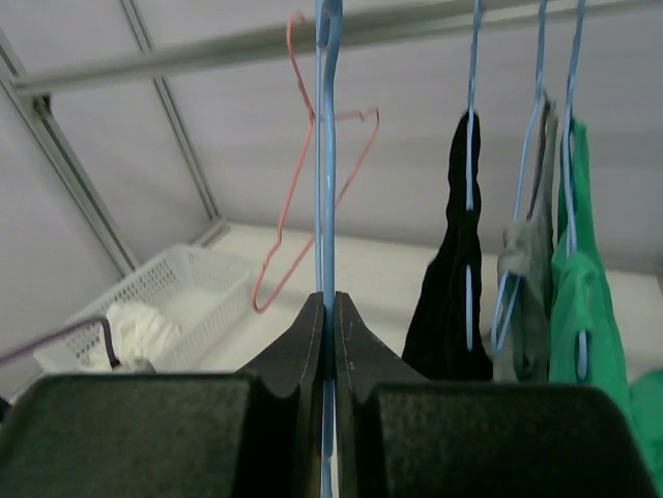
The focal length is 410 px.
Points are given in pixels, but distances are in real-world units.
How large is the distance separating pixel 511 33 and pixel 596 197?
1.051 ft

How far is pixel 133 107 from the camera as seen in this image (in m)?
0.962

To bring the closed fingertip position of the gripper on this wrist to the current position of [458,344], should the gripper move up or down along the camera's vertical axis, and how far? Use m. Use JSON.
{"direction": "down", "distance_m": 0.087}

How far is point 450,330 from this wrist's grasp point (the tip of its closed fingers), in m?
0.366

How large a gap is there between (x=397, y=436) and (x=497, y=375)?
45.5cm

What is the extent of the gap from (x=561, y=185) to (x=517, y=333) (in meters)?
0.170

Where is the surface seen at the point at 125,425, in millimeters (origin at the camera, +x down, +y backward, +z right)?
(13, -31, -16)

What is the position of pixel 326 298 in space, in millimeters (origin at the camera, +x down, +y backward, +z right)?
(14, -133, -2)

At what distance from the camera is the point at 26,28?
758mm

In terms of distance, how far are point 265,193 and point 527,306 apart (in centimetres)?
78.3

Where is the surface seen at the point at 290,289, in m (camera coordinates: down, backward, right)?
(0.078, -0.881, -0.092)

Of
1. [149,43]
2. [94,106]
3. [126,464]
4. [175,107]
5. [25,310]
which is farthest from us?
[175,107]

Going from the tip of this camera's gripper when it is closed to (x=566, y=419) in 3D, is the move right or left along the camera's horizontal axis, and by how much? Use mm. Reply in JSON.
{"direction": "right", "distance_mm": 19}

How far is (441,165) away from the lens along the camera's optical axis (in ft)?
2.652

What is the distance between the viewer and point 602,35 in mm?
581

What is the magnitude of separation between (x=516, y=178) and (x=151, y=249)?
879 mm

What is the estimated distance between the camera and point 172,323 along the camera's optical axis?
809 millimetres

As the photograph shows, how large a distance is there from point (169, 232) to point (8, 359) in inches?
17.83

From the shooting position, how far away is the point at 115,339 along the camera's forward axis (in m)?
0.765

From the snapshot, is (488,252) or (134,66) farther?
(488,252)

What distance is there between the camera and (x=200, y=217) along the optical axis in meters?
1.189

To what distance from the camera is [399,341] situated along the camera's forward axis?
27.73 inches

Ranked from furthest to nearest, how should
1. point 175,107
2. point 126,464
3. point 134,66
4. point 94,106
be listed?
point 175,107, point 94,106, point 134,66, point 126,464

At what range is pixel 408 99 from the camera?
763 mm

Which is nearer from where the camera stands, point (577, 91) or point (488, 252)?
point (577, 91)

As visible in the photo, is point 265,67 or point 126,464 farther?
point 265,67

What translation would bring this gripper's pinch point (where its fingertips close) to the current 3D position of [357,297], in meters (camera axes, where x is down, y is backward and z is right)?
(0.070, -0.672, 0.053)
